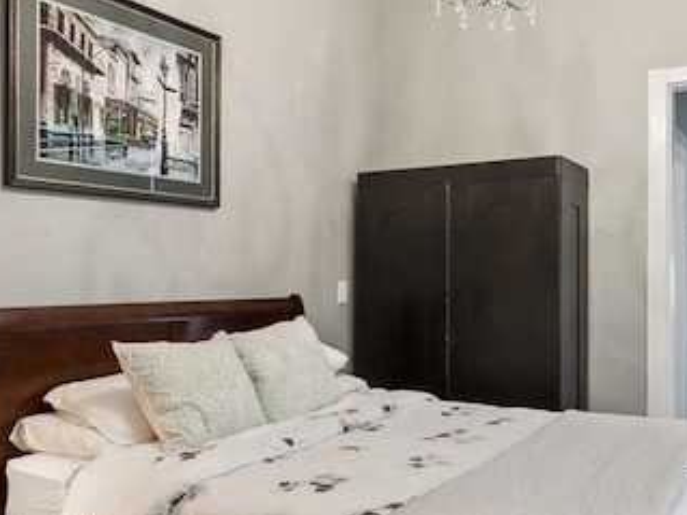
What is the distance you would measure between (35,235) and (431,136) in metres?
2.29

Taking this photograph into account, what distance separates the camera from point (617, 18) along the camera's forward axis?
342cm

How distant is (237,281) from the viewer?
10.7ft

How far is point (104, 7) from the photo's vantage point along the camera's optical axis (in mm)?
2695

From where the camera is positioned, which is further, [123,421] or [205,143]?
[205,143]

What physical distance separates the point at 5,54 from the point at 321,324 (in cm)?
191

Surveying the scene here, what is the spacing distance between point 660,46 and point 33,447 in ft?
10.5

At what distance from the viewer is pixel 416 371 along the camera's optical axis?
139 inches

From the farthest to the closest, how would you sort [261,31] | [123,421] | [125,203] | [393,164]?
1. [393,164]
2. [261,31]
3. [125,203]
4. [123,421]

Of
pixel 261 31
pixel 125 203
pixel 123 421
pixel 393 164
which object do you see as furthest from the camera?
pixel 393 164

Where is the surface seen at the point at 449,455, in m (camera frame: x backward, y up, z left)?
(-2.07, -0.61, -0.33)

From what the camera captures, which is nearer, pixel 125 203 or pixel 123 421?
pixel 123 421

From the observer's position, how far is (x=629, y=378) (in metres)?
3.33

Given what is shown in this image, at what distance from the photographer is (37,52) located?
250 cm

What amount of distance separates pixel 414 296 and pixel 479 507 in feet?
6.72

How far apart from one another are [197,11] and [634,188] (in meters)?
2.23

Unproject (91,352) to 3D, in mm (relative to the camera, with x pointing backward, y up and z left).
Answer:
(-2558, -332, 853)

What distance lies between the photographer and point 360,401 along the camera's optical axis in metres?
2.76

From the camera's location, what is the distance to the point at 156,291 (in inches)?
114

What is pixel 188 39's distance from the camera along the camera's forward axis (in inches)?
119

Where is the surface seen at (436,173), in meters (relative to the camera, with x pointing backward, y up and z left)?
(-3.50, 0.43, -0.49)

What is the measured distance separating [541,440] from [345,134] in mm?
2294

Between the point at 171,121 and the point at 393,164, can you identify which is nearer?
the point at 171,121
